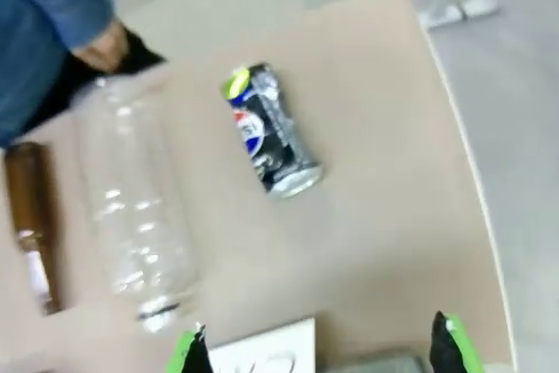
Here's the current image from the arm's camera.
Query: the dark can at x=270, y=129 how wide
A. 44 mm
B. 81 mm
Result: A.
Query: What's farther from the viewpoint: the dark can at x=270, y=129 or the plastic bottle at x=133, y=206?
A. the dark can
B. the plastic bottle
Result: B.
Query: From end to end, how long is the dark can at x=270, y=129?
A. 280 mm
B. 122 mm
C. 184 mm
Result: B.
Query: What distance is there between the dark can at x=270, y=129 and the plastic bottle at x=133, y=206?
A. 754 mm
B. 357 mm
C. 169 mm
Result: C.
